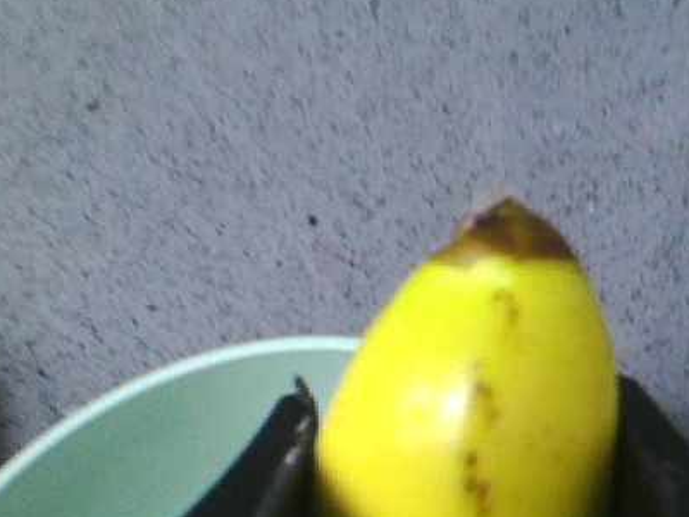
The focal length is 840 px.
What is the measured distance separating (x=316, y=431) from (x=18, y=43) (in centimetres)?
38.3

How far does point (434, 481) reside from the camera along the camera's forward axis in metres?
0.09

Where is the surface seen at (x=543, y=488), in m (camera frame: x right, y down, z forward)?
(0.020, 0.024, 0.086)

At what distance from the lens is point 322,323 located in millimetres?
320

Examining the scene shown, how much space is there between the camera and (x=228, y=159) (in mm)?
367

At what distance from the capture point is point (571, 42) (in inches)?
14.01

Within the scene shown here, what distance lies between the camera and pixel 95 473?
0.746 ft

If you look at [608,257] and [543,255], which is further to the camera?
[608,257]

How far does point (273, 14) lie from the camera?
0.40 meters

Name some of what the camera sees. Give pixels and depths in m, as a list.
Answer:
- banana [474, 407]: 0.089 m

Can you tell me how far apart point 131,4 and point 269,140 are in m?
0.12

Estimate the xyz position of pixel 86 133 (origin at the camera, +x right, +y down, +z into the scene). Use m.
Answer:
(-0.115, -0.056, 0.391)

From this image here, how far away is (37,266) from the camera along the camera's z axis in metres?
0.36

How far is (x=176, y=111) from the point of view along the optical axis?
1.269 feet

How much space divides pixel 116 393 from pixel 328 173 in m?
0.16

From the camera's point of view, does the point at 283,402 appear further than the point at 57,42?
No

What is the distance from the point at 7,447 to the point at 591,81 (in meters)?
0.27

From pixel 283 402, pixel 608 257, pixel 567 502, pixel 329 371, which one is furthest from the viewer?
pixel 608 257
